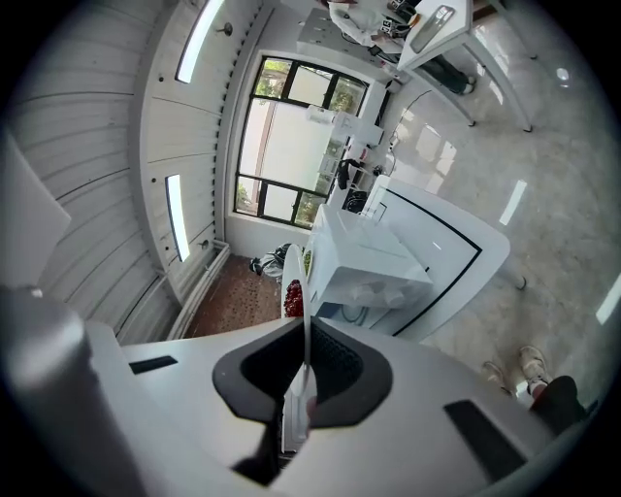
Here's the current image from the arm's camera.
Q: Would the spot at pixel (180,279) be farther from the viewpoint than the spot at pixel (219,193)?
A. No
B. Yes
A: A. No
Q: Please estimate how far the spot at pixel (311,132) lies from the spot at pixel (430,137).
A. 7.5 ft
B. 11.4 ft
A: A. 7.5 ft
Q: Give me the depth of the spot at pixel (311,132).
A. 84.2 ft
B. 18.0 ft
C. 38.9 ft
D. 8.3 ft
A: D. 8.3 ft
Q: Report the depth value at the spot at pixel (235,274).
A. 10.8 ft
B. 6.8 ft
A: A. 10.8 ft
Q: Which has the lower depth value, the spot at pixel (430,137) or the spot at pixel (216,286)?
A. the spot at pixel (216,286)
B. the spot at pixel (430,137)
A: B. the spot at pixel (430,137)
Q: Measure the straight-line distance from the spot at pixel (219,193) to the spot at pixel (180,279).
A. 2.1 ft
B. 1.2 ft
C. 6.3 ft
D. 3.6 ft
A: C. 6.3 ft
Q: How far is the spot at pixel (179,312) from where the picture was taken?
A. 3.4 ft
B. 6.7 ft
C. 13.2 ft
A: B. 6.7 ft
